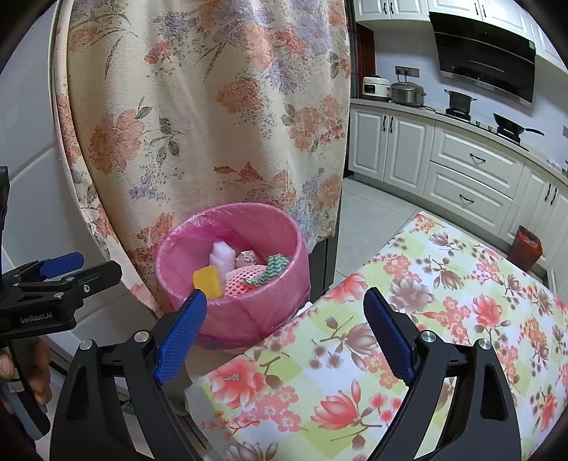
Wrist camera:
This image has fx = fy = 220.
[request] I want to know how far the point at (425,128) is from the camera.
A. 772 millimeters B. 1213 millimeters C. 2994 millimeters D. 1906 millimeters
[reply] B. 1213 millimeters
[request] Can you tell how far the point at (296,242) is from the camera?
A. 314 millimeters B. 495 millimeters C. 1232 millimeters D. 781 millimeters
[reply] A. 314 millimeters
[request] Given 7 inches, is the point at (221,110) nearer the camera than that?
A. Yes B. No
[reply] B. No
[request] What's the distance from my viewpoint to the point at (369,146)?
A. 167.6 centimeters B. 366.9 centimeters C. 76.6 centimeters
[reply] A. 167.6 centimeters
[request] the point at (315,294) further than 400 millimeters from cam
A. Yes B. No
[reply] A. Yes
